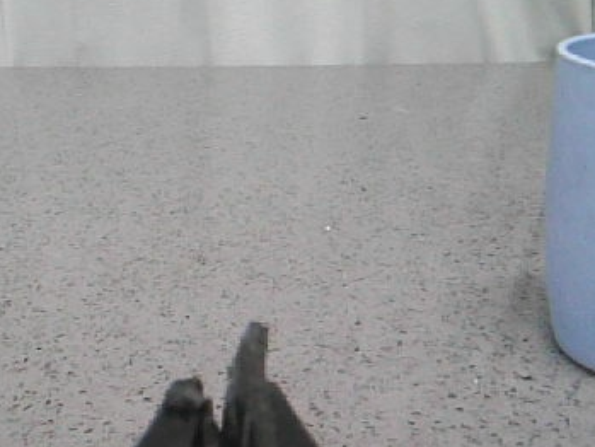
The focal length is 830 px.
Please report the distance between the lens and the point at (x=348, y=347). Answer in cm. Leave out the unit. 30.7
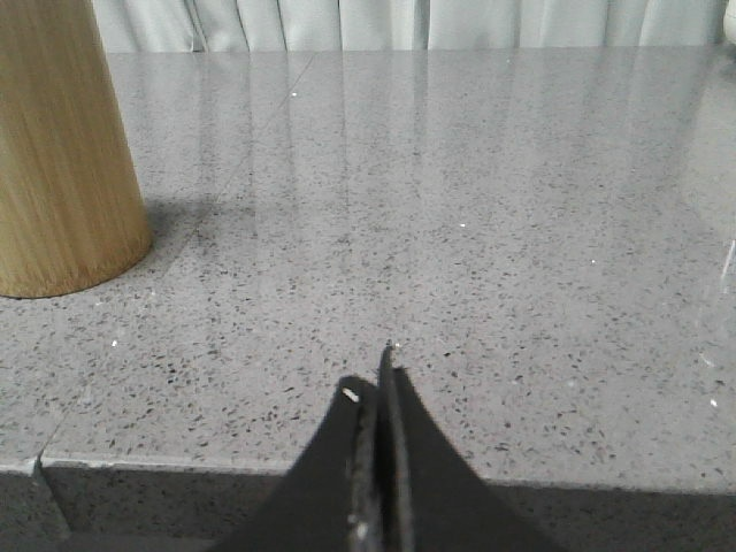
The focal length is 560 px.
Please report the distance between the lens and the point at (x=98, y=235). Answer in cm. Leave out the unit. 26.1
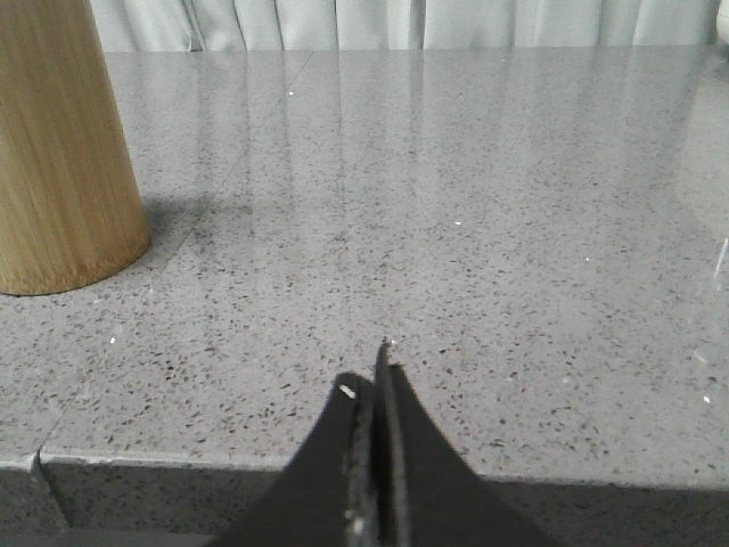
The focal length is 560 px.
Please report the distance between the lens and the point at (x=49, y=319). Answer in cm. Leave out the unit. 24.6
